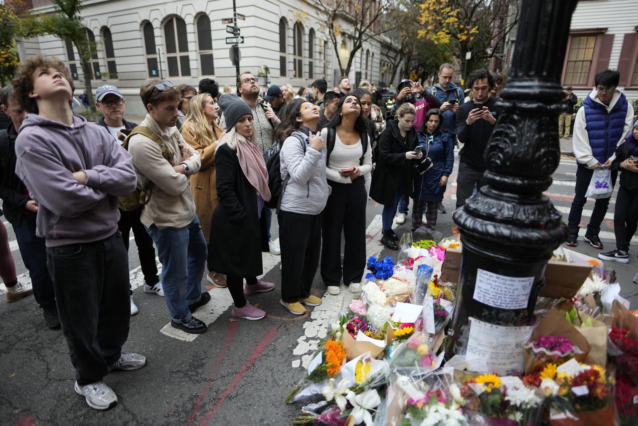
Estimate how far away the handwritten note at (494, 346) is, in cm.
186.1
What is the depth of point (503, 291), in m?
1.776
